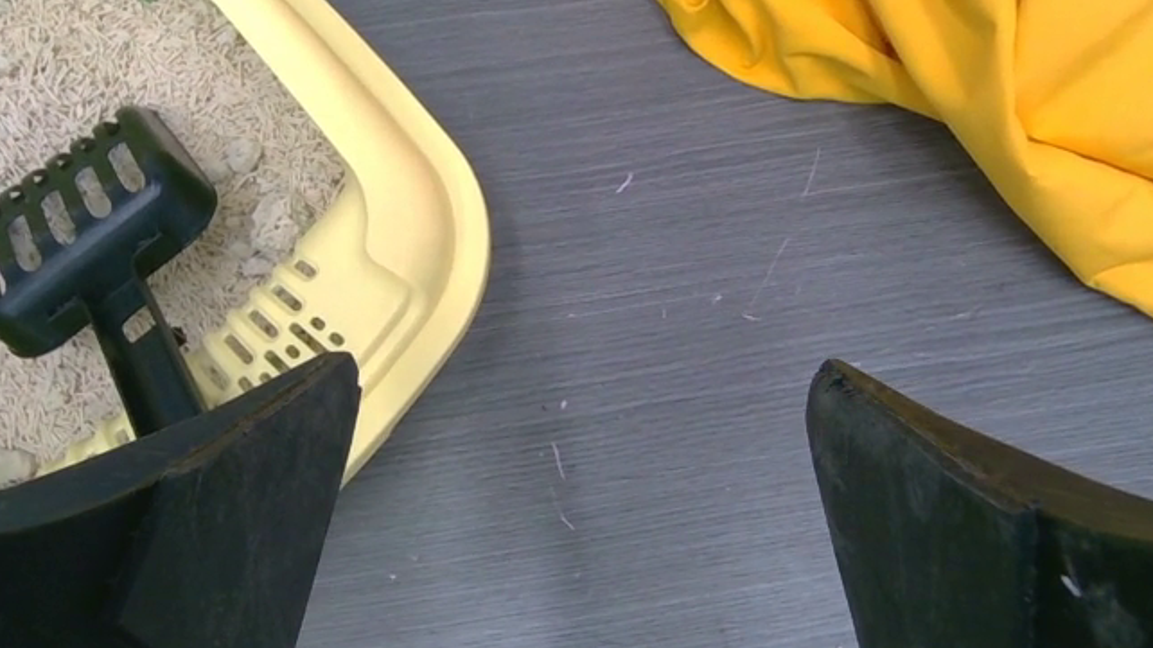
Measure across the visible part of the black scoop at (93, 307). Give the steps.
Real size ~ 8.2 cm
Endpoints: (24, 357), (209, 226)
Size in the image = sqrt((209 - 24)**2 + (357 - 226)**2) = 227 px
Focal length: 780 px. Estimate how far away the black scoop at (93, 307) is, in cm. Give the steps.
Distance from the camera = focal length * real size / size in the image = 780 * 8.2 / 227 = 28.2 cm
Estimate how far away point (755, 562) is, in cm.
33.1
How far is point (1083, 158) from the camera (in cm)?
32.6
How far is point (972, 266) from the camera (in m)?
0.368
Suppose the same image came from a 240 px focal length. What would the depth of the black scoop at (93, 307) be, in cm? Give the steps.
Distance from the camera = focal length * real size / size in the image = 240 * 8.2 / 227 = 8.7 cm
